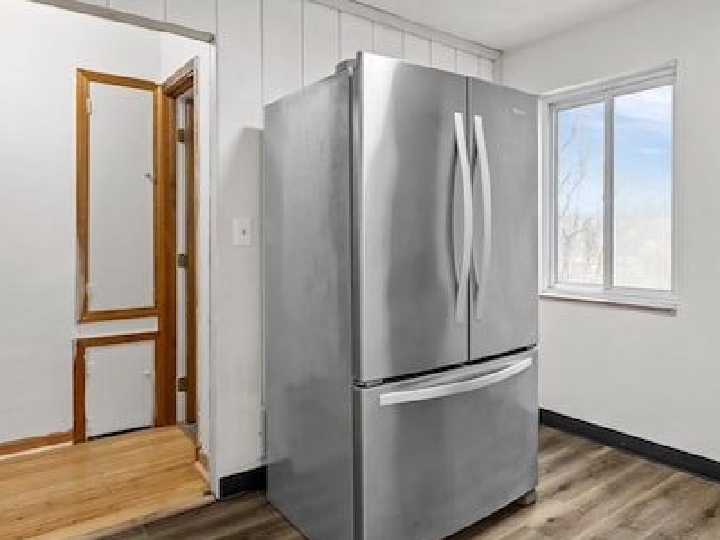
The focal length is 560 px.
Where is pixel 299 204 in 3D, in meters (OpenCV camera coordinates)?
(-0.23, -0.26, 2.27)

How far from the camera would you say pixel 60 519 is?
2574 millimetres

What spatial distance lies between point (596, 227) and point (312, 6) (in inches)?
78.2

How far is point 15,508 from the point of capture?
270 cm

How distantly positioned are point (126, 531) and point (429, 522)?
4.06 ft

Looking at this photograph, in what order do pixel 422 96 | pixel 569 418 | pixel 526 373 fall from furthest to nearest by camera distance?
pixel 569 418, pixel 526 373, pixel 422 96

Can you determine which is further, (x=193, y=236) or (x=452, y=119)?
(x=193, y=236)

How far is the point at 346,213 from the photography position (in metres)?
1.96

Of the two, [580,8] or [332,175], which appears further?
[580,8]

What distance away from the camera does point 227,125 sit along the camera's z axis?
2595mm

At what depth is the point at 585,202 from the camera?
3.22 meters

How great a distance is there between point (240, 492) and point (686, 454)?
214cm

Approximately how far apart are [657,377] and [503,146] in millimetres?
1498

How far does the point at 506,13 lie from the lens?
9.53ft

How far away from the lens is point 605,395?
9.80 feet

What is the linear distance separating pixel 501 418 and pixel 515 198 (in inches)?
36.1

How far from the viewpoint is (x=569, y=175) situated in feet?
10.9

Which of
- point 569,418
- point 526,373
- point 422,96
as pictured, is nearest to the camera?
point 422,96

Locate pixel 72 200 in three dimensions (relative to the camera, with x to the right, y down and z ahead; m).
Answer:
(-1.60, -0.40, 3.44)

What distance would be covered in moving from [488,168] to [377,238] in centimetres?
60

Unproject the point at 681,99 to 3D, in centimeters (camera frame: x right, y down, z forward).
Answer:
(158, -84, 252)

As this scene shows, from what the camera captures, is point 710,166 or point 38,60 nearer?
point 710,166

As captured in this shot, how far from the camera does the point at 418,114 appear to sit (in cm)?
198
